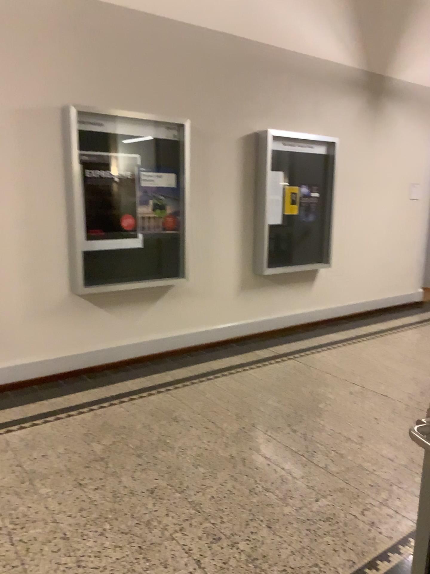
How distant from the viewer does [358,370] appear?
4.29m

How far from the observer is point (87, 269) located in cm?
400

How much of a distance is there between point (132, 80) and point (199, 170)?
1.01 metres

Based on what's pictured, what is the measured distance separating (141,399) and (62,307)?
1.05 meters

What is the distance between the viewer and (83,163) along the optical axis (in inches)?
151

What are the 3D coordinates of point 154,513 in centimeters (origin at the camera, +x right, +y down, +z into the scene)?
(-29, 113, 232)

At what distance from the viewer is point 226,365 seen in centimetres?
436

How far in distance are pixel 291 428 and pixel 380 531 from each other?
1018mm

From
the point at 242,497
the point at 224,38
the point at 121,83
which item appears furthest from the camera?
the point at 224,38

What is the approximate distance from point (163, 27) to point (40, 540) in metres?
3.95

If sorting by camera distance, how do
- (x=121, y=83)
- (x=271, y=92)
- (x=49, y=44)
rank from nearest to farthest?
(x=49, y=44) < (x=121, y=83) < (x=271, y=92)

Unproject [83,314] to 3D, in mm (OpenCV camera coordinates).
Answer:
(-1131, 286, 4113)

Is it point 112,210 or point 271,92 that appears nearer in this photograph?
point 112,210

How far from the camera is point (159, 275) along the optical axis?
4.40m

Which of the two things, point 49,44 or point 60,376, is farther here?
point 60,376

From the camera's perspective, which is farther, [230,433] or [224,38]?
[224,38]

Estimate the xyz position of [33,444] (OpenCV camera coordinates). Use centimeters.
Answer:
(-111, 100, 293)

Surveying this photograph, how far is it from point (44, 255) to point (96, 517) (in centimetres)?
221

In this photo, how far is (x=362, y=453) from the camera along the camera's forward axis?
9.48 ft

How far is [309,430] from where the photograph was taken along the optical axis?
3164 millimetres

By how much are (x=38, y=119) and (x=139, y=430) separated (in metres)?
2.44

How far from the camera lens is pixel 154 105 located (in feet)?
13.9

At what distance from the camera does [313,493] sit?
98.3 inches
